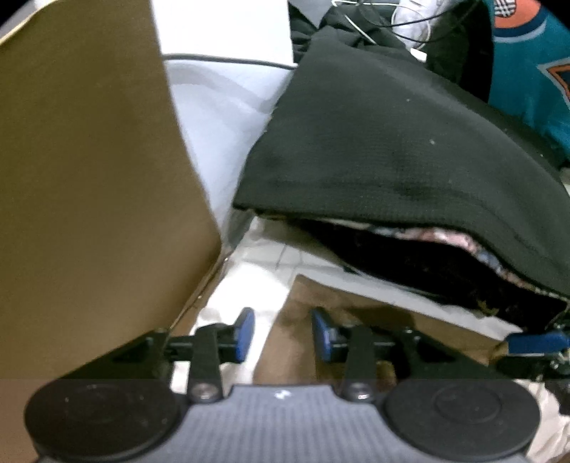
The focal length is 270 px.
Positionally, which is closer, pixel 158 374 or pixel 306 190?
pixel 158 374

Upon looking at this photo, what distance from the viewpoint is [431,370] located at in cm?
6.2

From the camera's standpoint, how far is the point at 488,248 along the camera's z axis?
8.4 cm

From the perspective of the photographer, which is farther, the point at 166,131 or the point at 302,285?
the point at 302,285

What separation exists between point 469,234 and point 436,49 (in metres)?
0.310

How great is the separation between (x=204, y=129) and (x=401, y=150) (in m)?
0.124

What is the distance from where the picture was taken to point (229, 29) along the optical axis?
0.433 feet

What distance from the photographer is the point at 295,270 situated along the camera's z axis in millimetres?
177

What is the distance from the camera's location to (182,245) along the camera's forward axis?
15.3 centimetres

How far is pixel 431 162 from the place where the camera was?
0.331 ft

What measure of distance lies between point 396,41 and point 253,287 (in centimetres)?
43.2

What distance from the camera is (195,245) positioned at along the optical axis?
0.169 meters

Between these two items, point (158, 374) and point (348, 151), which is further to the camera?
point (348, 151)

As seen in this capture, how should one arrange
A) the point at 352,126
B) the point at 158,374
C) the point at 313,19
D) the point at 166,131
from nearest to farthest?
the point at 158,374 < the point at 166,131 < the point at 352,126 < the point at 313,19

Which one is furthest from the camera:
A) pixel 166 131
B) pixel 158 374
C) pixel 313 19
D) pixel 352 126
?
pixel 313 19

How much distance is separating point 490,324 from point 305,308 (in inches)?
5.45

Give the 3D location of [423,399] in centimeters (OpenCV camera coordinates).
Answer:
(3.4, 3.6, 5.0)

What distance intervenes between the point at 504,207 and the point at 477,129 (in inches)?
2.03

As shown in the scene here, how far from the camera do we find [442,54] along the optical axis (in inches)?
8.53

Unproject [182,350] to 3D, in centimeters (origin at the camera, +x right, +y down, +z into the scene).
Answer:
(-3.6, 3.7, 8.6)

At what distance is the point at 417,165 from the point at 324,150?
0.049 m

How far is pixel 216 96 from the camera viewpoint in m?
0.157

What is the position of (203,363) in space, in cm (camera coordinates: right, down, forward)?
(-2.3, 3.4, 7.2)
